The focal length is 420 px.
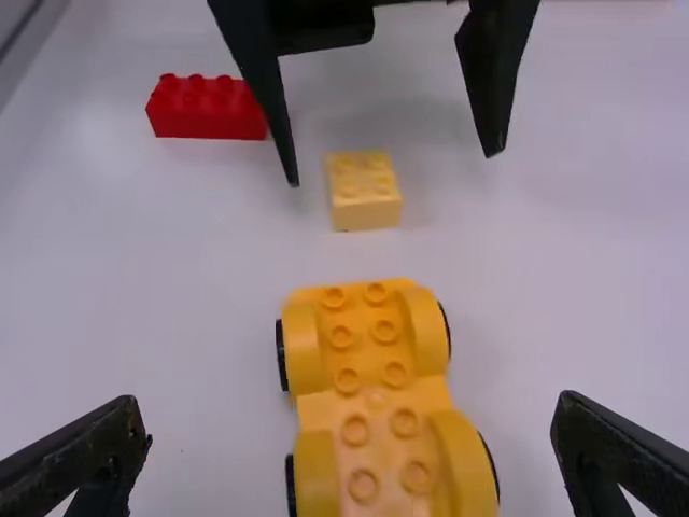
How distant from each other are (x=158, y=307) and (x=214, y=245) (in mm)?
38

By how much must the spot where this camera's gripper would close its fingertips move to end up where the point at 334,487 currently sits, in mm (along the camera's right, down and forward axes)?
(-4, 26, 19)

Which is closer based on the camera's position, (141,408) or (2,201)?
(141,408)

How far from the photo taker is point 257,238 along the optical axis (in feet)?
0.66

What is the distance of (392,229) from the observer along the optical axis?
0.21m

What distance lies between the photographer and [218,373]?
164 millimetres

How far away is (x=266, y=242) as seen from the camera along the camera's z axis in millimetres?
201

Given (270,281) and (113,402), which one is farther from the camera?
(270,281)

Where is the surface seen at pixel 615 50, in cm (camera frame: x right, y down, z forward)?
(20.0, -15.9, 31.0)

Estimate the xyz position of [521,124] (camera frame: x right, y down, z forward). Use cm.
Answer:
(10.7, -8.5, 25.6)

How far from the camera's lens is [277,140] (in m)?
0.17

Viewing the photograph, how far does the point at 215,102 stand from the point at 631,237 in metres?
0.23

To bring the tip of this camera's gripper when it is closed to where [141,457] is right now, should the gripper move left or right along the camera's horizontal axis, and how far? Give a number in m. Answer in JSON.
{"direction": "left", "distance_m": 0.047}

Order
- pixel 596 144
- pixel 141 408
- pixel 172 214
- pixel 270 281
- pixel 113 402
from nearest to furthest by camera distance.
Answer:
1. pixel 113 402
2. pixel 141 408
3. pixel 270 281
4. pixel 172 214
5. pixel 596 144

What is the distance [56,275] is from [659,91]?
0.37 meters

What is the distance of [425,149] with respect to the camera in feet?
0.79

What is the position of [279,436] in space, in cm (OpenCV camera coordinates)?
(-2.4, 6.2, 15.1)

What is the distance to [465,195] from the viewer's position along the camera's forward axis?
0.724 feet

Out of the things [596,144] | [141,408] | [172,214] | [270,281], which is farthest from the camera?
[596,144]

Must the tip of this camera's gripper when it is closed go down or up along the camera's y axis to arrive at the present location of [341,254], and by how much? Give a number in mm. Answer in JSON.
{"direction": "up", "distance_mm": 39}

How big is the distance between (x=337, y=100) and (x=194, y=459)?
21.5 centimetres

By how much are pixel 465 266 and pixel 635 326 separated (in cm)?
7.5

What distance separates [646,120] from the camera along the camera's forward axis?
261 millimetres

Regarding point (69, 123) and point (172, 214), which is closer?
point (172, 214)

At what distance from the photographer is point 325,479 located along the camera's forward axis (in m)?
0.12

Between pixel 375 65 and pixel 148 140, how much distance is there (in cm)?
15.8

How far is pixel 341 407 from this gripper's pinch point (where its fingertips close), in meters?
0.04
